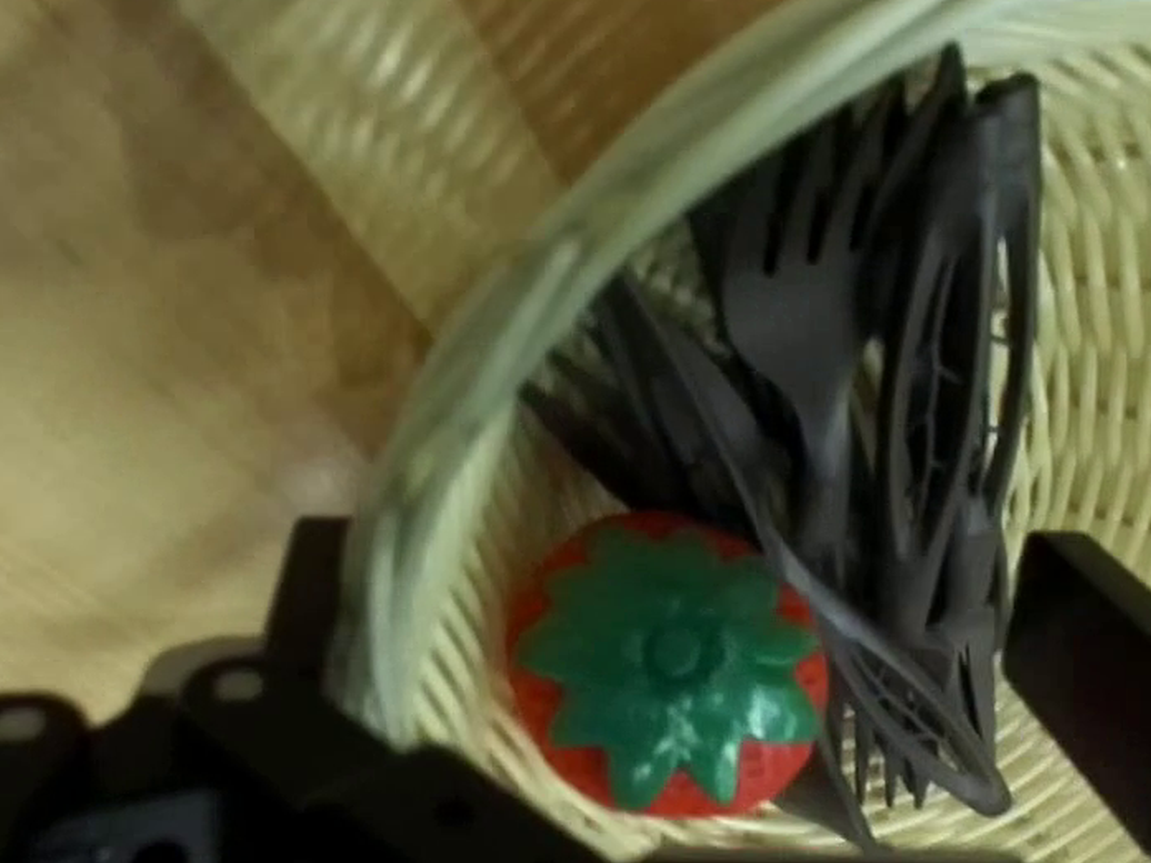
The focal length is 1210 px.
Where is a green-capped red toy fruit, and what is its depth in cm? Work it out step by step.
Location: (667, 665)
Endpoints: (509, 664), (824, 664)
Span in pixels = 824 - 509 = 315 px
Real span: about 4.4 cm
Depth = focal length * real span / span in pixels = 1210 * 4.4 / 315 = 16.9 cm
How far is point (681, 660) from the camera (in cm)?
16.5
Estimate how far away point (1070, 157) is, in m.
0.19
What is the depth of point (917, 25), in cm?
11.4
